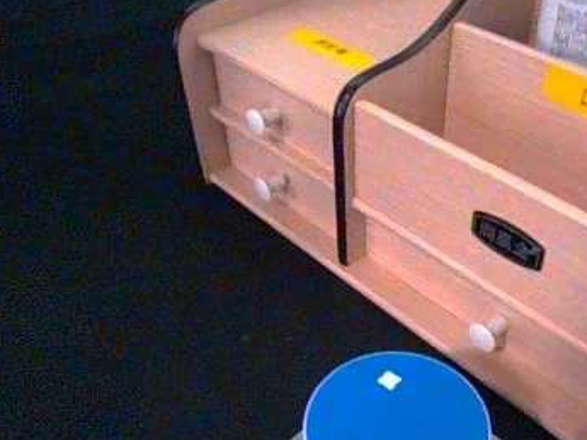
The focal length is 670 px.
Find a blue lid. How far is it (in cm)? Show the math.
Position in the image: (397, 425)
Endpoints: (305, 430), (489, 430)
Size in pixels = 489 - 305 = 184 px
Real size ~ 5.2 cm
Depth = focal length * real size / size in pixels = 670 * 5.2 / 184 = 18.9 cm
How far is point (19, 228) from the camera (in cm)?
34.9
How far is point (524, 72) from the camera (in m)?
0.26
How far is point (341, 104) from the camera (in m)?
0.26
